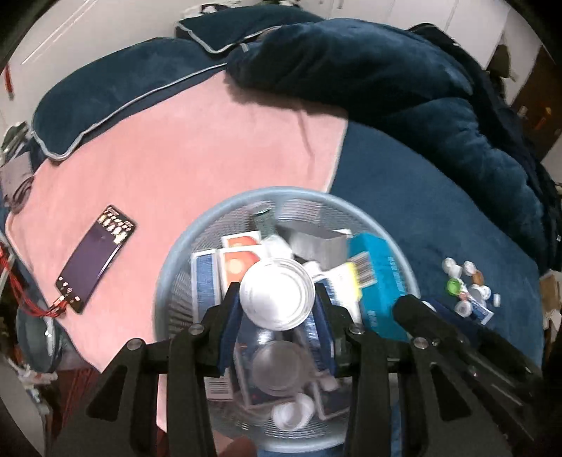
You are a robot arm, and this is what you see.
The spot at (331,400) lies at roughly 14.2 cm from the camera.
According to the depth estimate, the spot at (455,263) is 30.1 cm from the camera.
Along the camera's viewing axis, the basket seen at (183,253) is 17.2 cm out.
